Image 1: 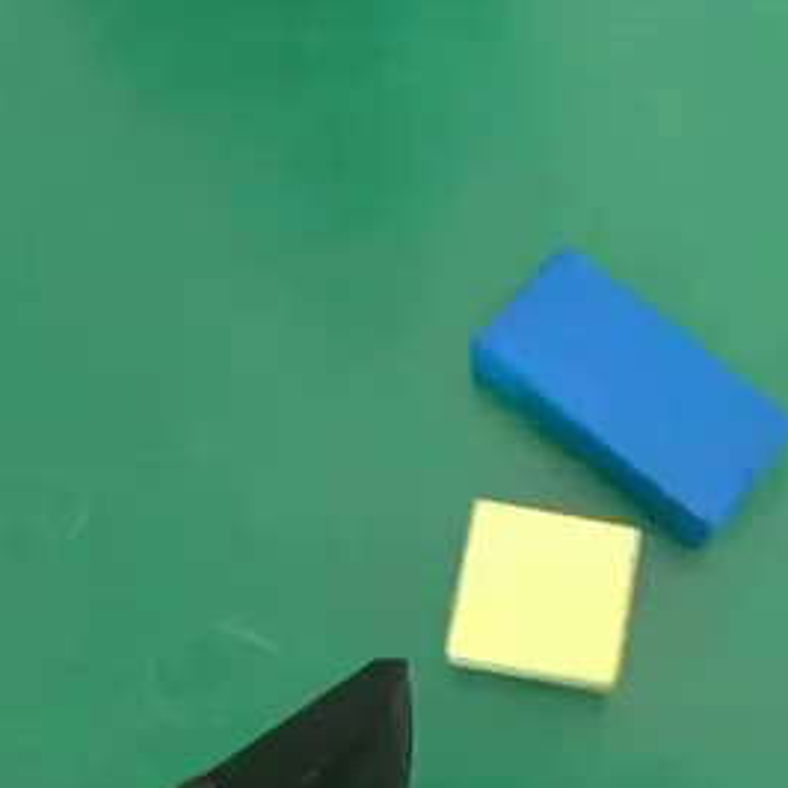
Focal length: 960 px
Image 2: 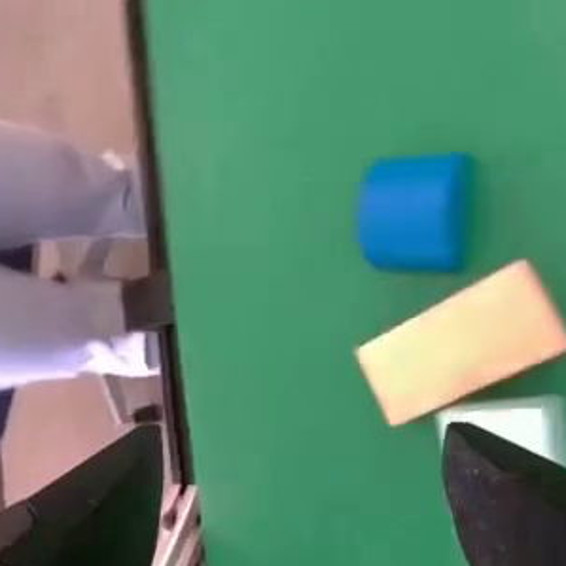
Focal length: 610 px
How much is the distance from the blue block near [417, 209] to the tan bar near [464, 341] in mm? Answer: 45
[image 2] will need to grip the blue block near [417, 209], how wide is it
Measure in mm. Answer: 36
